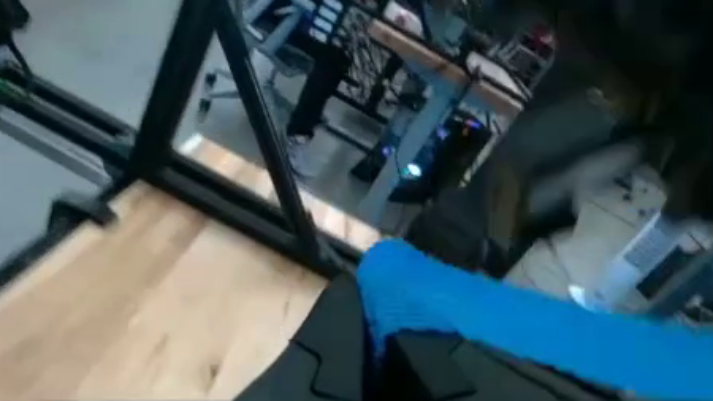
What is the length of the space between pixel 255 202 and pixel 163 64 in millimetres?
203

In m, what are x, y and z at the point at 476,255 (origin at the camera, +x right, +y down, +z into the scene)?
(0.127, 0.060, 0.568)

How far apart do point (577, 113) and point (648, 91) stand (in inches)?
0.95

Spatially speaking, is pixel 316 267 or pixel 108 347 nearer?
pixel 108 347

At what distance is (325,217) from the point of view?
74.9cm

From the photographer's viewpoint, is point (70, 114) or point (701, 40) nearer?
point (701, 40)

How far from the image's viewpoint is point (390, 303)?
0.089m

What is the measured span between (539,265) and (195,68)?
9.457 feet

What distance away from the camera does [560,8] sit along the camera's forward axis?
0.214 meters

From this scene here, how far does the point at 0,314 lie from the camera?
0.368m

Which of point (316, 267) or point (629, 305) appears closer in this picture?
point (316, 267)

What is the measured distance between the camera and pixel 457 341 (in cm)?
7.6

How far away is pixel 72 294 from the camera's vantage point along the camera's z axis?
16.44 inches

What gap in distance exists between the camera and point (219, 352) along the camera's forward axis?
45.1 cm

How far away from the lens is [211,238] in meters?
0.581

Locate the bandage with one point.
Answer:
(544,322)

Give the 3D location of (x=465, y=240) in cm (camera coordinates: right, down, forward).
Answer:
(11.5, 4.3, 56.9)

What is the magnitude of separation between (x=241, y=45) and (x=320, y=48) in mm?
1734
